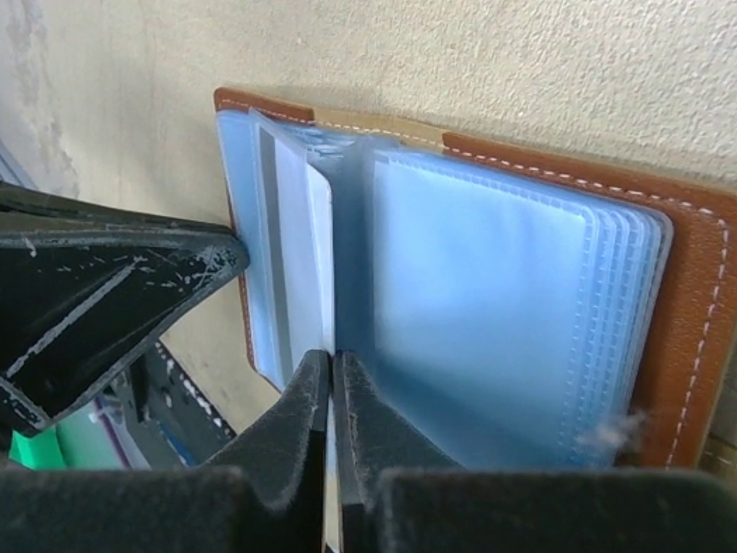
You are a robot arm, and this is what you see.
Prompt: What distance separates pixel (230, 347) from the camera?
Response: 25.5 cm

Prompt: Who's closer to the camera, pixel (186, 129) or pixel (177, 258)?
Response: pixel (177, 258)

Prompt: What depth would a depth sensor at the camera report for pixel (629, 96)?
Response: 9.6 cm

